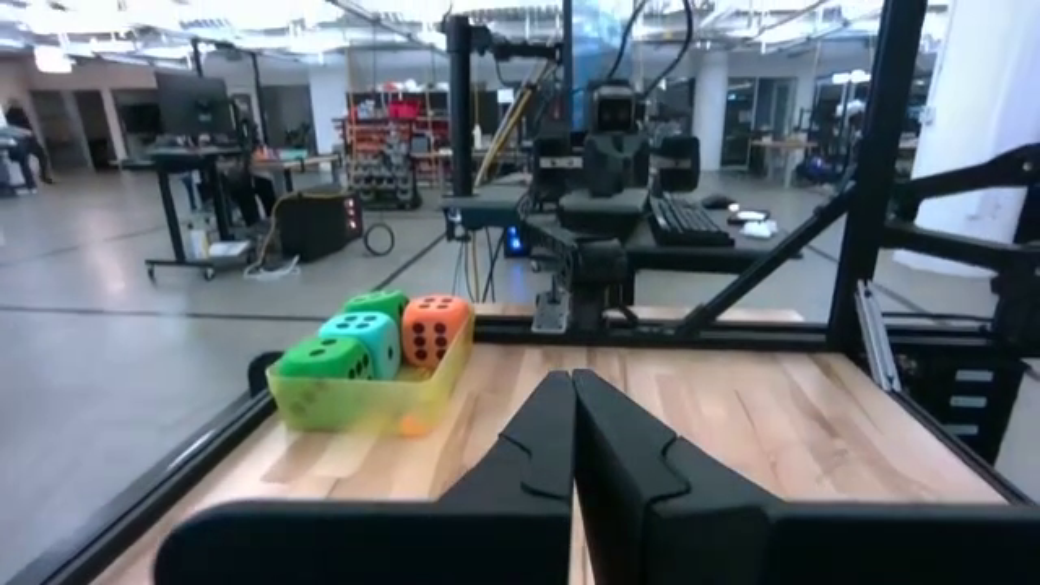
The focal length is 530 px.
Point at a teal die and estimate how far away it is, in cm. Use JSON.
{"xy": [366, 325], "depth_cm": 64.9}
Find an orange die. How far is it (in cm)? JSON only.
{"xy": [434, 314], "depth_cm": 69.9}
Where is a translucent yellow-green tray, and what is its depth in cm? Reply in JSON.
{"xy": [381, 407], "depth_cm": 54.8}
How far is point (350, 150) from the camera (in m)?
5.214
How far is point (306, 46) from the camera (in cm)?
501.6
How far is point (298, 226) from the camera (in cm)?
441.8
